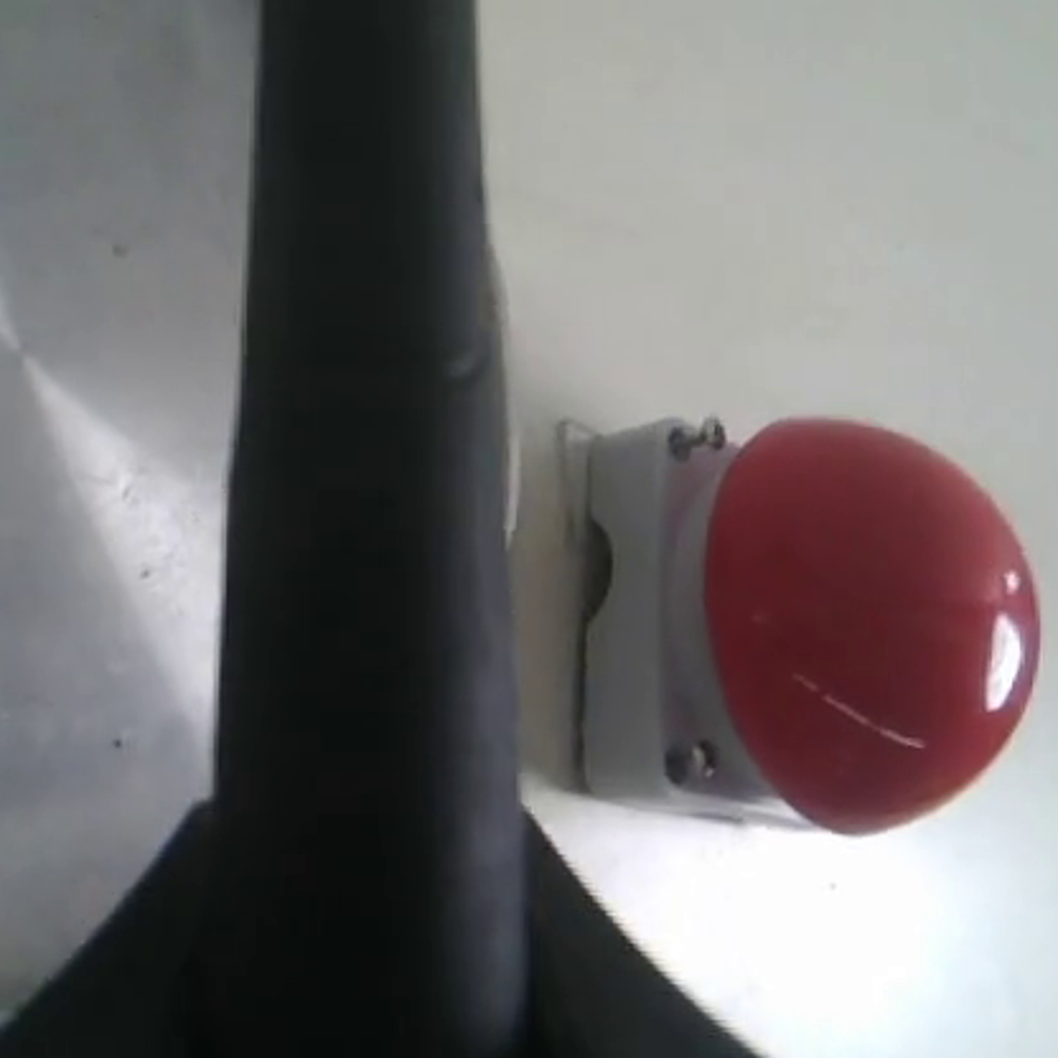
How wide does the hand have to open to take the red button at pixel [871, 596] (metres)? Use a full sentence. The red button at pixel [871, 596] is approximately 0.071 metres in width.
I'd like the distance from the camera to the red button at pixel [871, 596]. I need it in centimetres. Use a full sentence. In camera coordinates, the red button at pixel [871, 596] has a depth of 25.0 centimetres.
